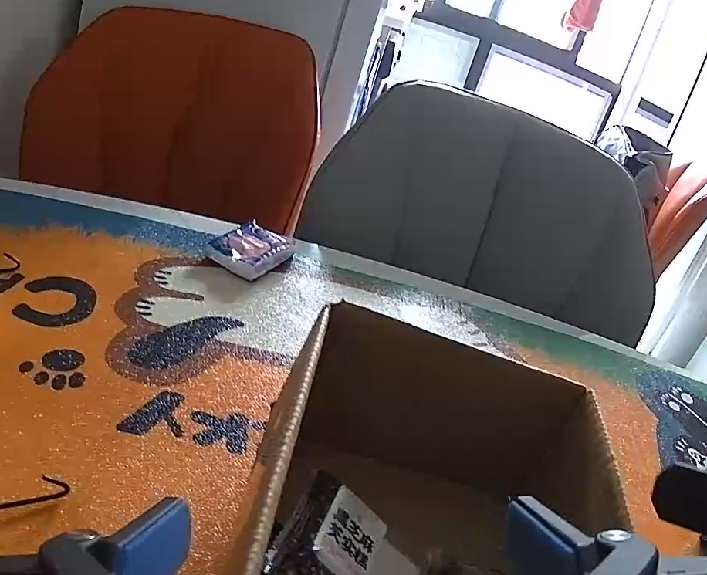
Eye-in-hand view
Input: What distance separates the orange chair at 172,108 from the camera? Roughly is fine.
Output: roughly 81 cm
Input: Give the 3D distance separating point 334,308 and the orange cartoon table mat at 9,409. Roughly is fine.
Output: roughly 20 cm
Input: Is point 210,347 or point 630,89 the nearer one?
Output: point 210,347
